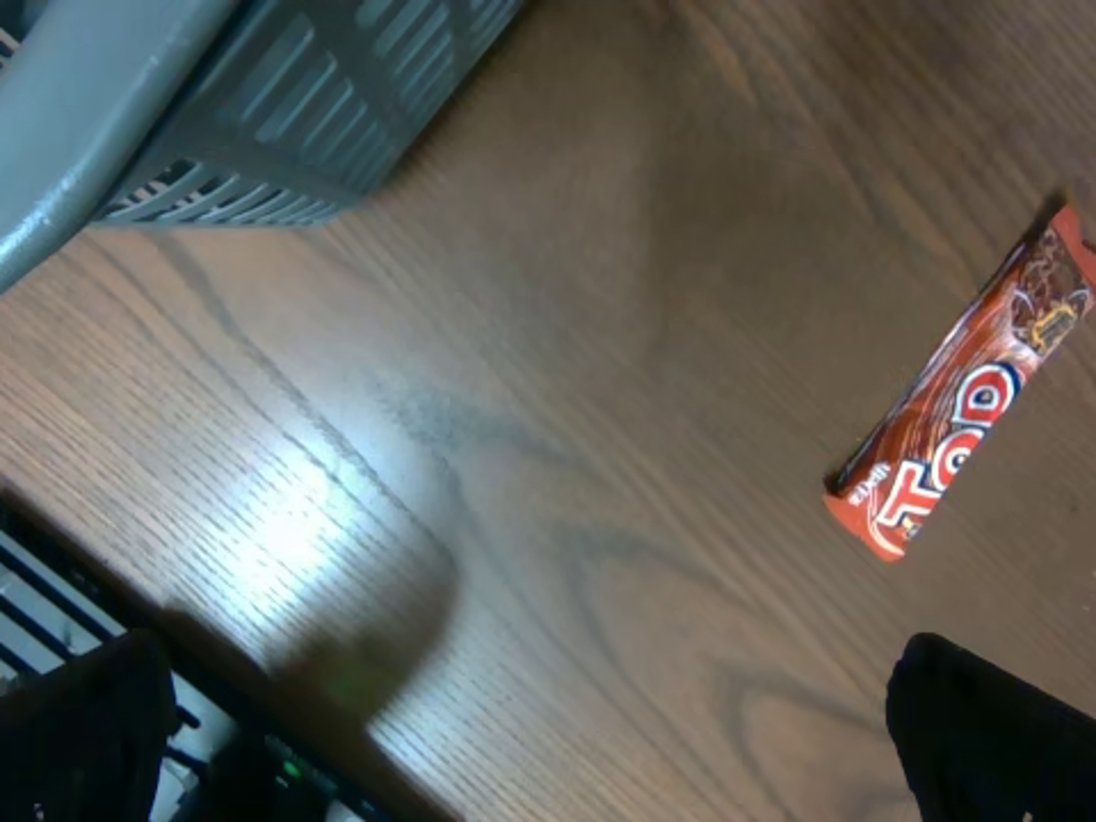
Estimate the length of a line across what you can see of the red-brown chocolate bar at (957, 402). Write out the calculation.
True size ≈ 17.8 cm
Opposite edges: (852, 533), (1086, 244)
Apparent size = √((1086 − 852)² + (533 − 244)²) = 372 px
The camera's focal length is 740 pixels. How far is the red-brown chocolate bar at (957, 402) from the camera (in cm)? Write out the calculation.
Depth = focal length × true size / apparent size = 740 × 17.8 / 372 = 35.4 cm
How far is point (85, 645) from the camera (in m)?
0.368
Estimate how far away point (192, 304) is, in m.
0.368
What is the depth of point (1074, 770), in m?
0.064
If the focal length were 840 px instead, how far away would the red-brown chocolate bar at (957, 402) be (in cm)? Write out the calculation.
Depth = focal length × true size / apparent size = 840 × 17.8 / 372 = 40.2 cm
